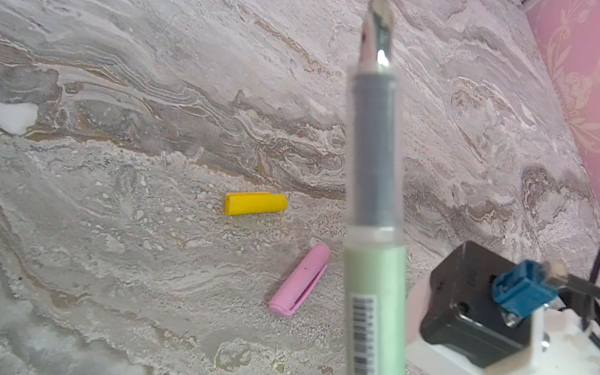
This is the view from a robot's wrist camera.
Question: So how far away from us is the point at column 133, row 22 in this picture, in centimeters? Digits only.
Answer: 30.9

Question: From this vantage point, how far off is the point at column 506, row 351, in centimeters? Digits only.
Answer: 13.2

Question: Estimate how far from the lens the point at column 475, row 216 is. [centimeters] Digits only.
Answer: 42.9

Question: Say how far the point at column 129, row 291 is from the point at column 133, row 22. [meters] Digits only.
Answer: 0.164

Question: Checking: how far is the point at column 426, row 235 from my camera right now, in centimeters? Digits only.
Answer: 37.5

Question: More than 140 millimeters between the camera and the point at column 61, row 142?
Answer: yes

